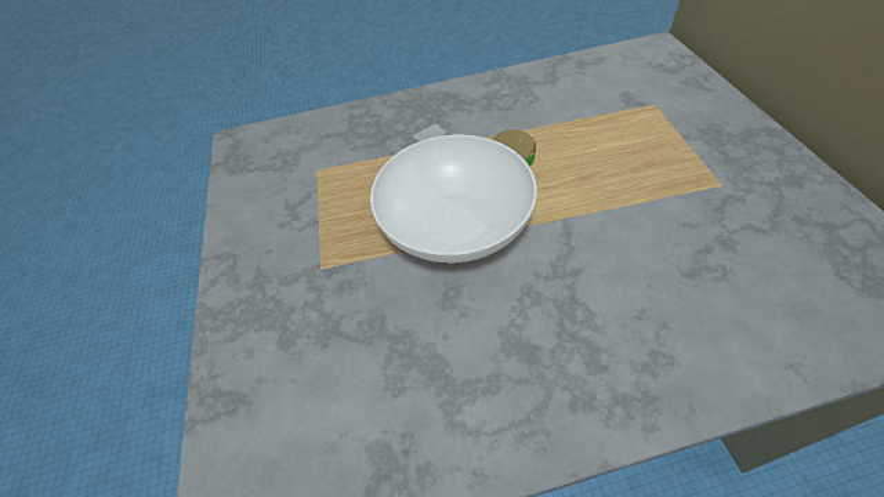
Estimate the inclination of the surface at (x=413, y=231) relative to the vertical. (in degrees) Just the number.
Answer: 63
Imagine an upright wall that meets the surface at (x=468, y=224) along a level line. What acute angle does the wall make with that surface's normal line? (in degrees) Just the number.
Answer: 0
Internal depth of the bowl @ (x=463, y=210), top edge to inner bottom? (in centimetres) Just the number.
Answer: 7.1
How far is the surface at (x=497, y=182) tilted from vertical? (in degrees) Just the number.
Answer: 56
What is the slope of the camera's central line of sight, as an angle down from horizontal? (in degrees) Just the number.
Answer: 53
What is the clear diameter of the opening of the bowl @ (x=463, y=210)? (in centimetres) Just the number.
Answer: 25.0
